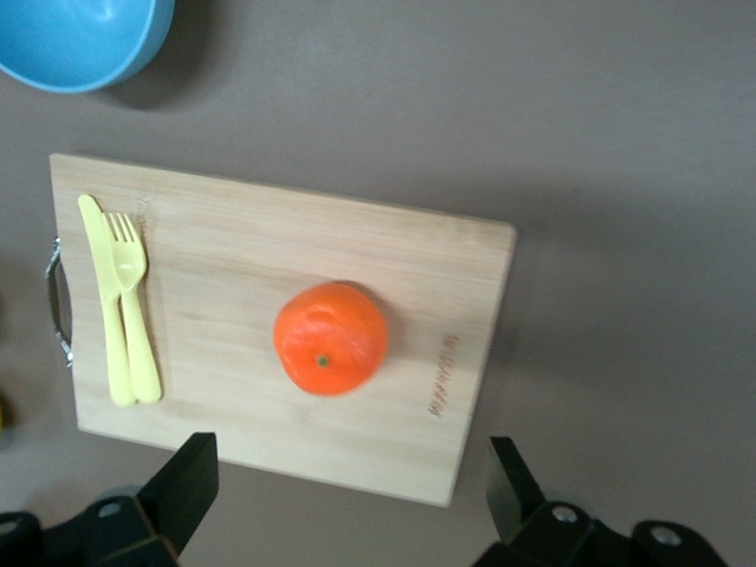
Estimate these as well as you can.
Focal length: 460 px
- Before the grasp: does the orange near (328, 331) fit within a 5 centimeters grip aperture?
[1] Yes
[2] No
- 2
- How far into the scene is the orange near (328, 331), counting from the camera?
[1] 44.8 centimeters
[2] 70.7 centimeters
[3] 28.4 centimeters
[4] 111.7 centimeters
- 3
